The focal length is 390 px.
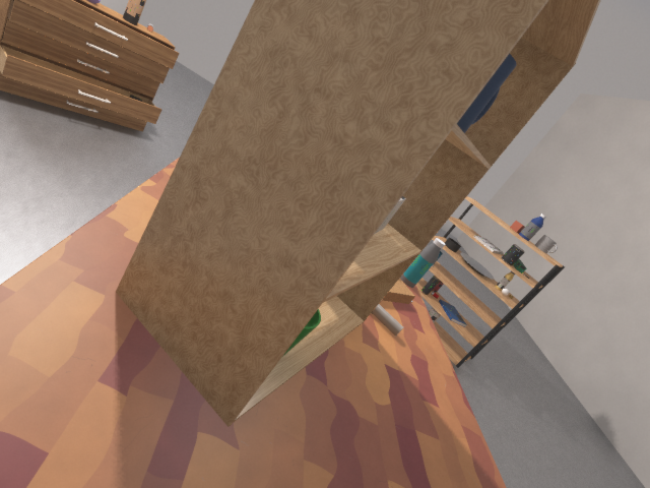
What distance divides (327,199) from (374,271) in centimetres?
17.2

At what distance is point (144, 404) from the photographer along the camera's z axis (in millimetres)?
383

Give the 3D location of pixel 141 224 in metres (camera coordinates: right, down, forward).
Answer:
(-0.293, -0.032, 0.621)

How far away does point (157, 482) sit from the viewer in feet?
1.095

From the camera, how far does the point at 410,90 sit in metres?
0.296

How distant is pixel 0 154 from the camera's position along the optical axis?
60.98 inches

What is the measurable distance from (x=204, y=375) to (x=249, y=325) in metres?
0.090

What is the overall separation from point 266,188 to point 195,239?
0.345ft

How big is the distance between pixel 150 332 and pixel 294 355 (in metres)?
0.201

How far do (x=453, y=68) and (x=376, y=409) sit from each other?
478 millimetres

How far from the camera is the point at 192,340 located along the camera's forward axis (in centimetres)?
42.6

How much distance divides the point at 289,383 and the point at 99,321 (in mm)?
244

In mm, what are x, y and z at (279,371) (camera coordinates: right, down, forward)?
(-60, 171, 519)

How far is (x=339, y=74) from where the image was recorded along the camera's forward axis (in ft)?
1.052

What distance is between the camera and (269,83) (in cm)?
35.1

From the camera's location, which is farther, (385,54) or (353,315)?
(353,315)

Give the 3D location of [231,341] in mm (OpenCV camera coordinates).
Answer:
(-97, 100, 402)

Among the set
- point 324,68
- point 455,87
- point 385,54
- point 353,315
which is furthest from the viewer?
point 353,315

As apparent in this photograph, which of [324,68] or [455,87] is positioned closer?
[455,87]

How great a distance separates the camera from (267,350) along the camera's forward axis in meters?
0.381

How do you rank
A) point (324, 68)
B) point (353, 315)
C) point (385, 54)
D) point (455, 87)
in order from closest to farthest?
point (455, 87), point (385, 54), point (324, 68), point (353, 315)

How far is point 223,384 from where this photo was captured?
0.412 m
